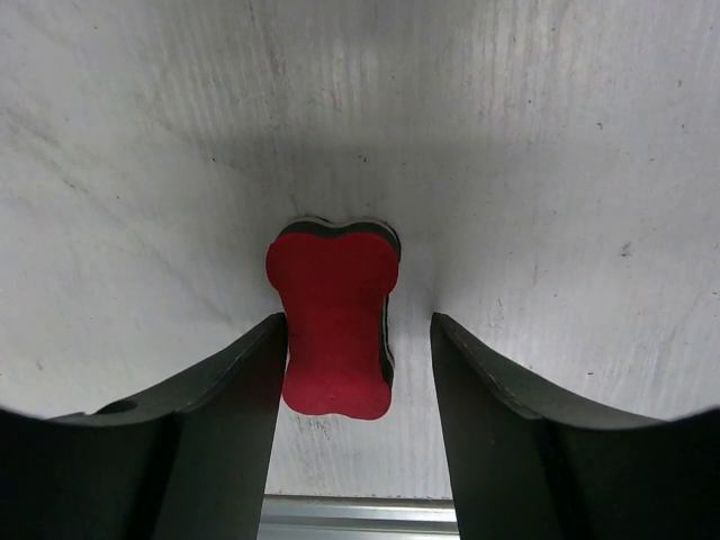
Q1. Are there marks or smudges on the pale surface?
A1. Yes, there are.

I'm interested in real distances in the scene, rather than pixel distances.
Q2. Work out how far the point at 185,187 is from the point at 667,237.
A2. About 15.2 centimeters, straight-line.

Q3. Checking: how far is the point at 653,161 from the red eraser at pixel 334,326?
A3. Close to 10.4 centimeters.

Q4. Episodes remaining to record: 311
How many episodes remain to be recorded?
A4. 311 episodes

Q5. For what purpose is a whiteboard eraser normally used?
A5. It is normally used to wipe dry-erase marker off a whiteboard.

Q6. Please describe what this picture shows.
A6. The picture shows a red, bone-shaped object with a dark layer beneath it on a pale, smudged surface, with two dark gripper fingers reaching in from the lower edge.

